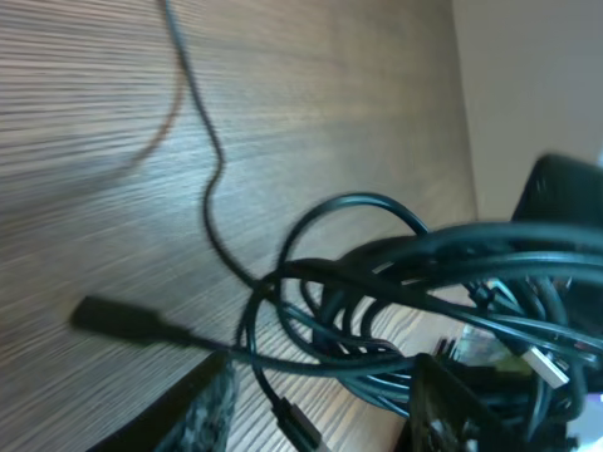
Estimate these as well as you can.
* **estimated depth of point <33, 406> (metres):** 0.16
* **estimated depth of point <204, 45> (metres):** 0.24
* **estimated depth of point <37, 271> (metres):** 0.16
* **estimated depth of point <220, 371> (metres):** 0.08
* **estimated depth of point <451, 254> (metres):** 0.11
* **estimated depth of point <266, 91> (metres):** 0.28
